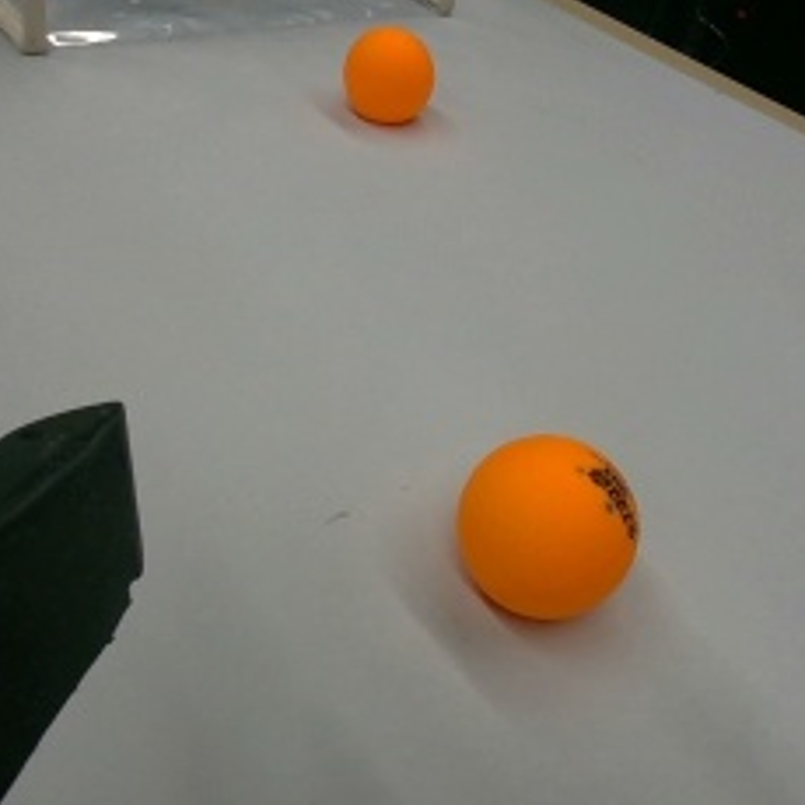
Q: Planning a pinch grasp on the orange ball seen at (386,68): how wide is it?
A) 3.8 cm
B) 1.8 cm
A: A
